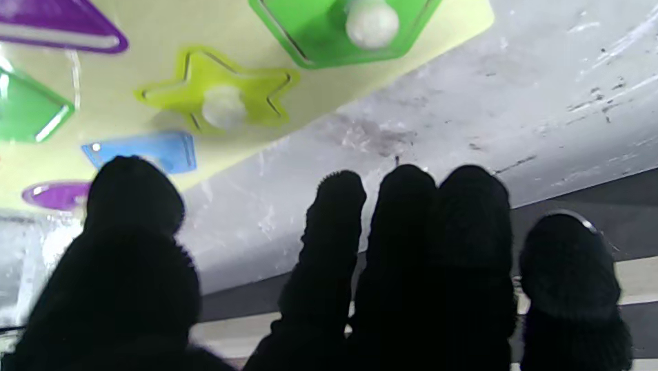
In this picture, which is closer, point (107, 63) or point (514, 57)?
point (107, 63)

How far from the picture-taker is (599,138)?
23.5cm

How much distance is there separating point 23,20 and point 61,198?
12.2 cm

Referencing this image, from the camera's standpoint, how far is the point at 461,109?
172 millimetres

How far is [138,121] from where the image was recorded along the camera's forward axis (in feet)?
0.44

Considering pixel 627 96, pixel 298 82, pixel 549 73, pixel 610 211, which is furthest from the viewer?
pixel 610 211

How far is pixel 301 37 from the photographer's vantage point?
0.11 meters

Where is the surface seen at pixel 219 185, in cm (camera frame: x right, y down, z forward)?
(-6.2, 0.0, 21.5)

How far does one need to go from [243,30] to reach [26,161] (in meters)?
0.11

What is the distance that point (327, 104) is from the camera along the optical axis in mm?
142

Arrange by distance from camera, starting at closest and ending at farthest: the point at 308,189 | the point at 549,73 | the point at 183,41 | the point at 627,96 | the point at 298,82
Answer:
the point at 183,41 < the point at 298,82 < the point at 549,73 < the point at 627,96 < the point at 308,189

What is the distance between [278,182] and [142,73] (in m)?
0.12

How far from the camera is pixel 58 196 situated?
184 millimetres

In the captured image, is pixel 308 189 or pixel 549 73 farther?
pixel 308 189

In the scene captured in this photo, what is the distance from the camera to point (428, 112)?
0.561ft

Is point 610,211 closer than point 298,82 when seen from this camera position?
No

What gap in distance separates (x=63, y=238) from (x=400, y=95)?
24.7cm

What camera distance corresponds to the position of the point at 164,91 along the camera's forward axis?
0.396 feet

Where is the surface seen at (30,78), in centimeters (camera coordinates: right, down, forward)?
(-8.3, -3.0, 10.7)

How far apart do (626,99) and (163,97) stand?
21.3 cm

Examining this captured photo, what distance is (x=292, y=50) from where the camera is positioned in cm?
11.1

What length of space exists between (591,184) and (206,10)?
38.7 centimetres

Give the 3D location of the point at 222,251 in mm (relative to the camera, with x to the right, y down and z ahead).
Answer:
(-108, 66, 383)
